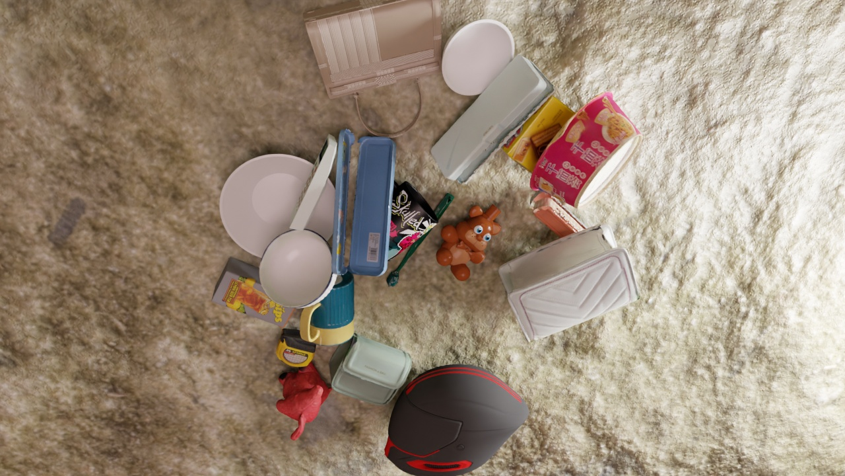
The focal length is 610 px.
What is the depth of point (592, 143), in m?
0.844
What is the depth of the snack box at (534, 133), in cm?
90.0
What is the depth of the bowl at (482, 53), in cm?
85.1
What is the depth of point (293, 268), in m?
0.878
